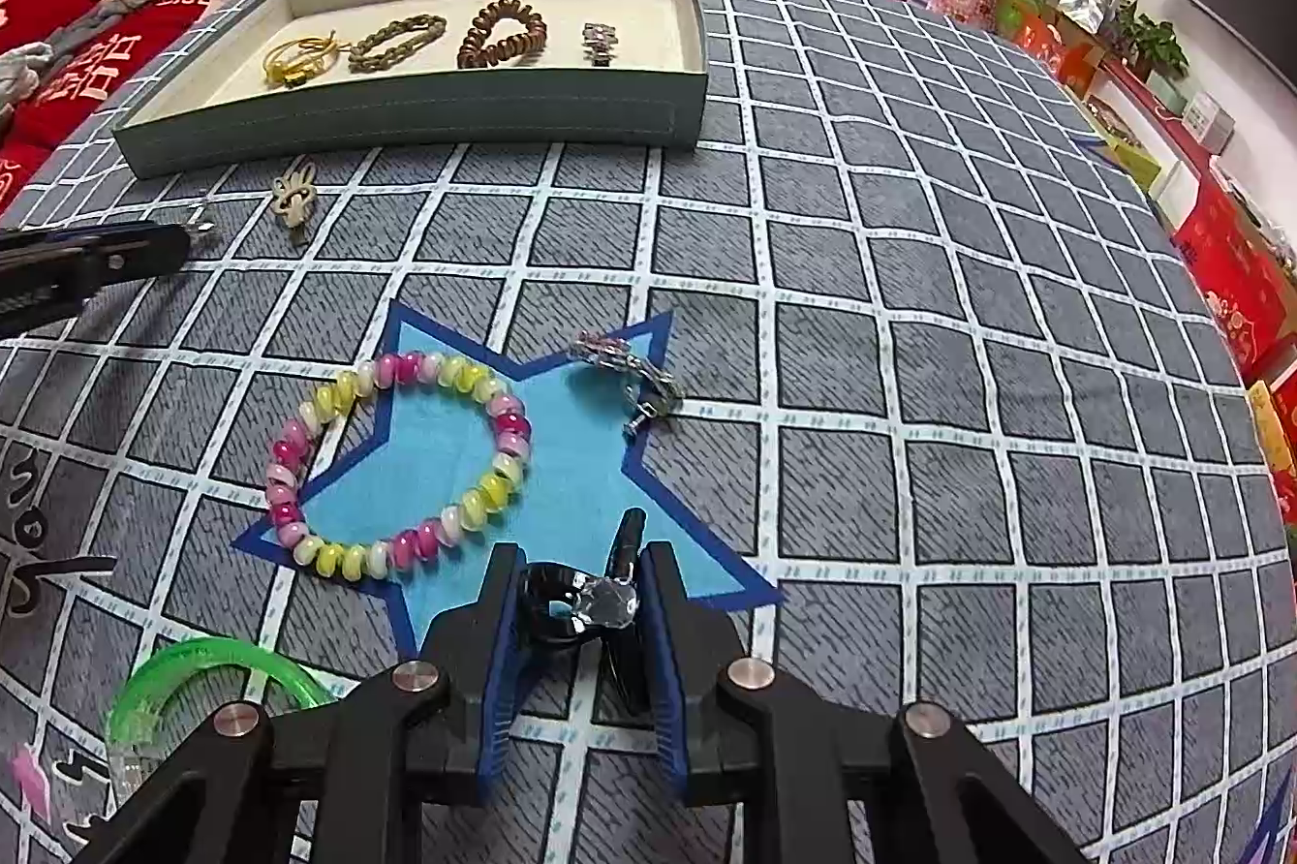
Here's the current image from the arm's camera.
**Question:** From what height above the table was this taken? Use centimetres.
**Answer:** 13.7

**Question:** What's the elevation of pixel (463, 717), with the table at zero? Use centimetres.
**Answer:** 5.9

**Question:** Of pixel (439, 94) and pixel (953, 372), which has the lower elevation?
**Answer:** pixel (953, 372)

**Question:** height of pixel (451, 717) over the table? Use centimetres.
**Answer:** 5.8

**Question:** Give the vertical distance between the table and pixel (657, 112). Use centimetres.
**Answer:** 1.7

